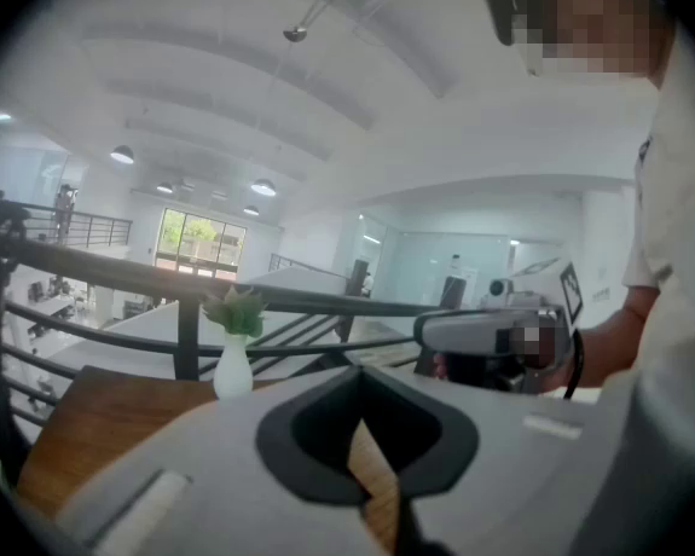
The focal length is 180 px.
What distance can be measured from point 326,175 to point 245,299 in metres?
4.097

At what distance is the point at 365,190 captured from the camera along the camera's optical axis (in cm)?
254.2

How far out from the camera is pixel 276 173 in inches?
176.36

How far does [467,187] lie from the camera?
1457mm

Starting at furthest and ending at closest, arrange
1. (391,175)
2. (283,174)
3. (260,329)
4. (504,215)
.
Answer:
(283,174) → (504,215) → (391,175) → (260,329)

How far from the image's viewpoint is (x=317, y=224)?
4387 millimetres

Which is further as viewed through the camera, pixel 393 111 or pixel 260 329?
pixel 393 111

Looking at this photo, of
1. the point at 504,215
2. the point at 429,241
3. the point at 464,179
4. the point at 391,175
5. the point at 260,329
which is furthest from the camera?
the point at 429,241

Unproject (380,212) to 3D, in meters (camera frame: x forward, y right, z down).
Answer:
(3.921, 0.725, -1.482)

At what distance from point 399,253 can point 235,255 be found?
231.17 inches

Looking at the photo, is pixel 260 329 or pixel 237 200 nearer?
pixel 260 329

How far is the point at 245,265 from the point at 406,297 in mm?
5758

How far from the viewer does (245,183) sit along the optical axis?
496.1cm

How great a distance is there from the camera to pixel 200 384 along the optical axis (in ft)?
1.299

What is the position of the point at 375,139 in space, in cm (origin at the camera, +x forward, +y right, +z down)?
(258.6, 44.2, -230.2)

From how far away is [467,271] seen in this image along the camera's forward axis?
10.198ft

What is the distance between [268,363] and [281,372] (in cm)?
21.9

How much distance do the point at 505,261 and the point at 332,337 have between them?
3.194 meters

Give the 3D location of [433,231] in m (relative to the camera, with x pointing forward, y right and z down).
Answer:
(3.633, 1.837, -1.006)

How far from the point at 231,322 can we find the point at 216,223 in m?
7.250

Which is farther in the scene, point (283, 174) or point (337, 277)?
point (283, 174)

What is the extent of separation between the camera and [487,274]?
9.204ft

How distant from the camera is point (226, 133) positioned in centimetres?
299.3
